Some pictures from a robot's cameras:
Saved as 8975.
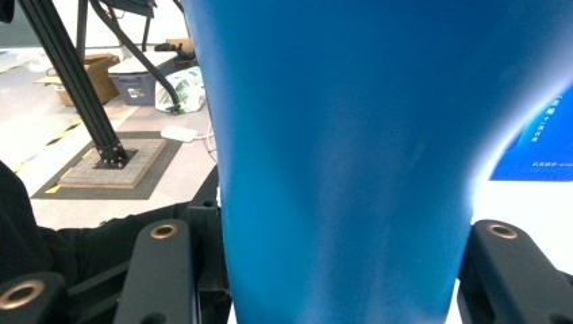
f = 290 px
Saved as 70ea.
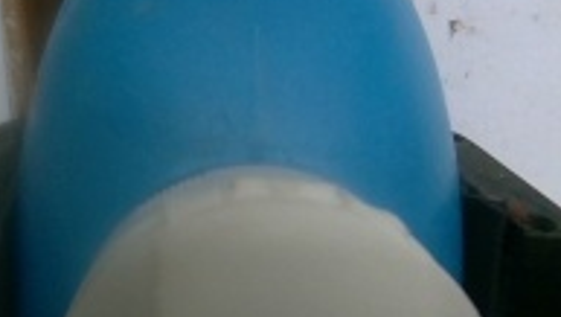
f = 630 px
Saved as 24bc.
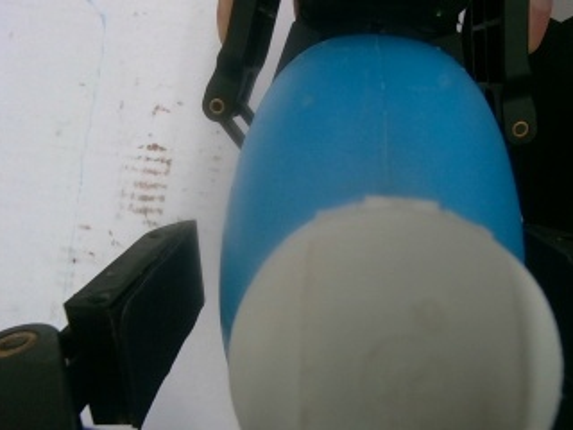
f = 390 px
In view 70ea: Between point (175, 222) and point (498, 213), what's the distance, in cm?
4.3 cm
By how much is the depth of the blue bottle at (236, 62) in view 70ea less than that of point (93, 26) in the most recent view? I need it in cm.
28.3 cm
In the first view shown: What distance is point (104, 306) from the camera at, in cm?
6.6 cm
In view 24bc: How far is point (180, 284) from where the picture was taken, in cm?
11.5 cm
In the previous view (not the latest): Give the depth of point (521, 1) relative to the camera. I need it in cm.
33.5 cm
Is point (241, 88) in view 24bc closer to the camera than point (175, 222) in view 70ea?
No
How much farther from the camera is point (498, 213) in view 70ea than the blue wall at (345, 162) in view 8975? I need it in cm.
3.7 cm
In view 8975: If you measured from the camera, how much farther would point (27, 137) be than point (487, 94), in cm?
185.7 cm
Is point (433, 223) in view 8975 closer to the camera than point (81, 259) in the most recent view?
Yes
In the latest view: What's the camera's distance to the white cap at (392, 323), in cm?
3.5 cm
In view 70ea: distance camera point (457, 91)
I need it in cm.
33.9 cm
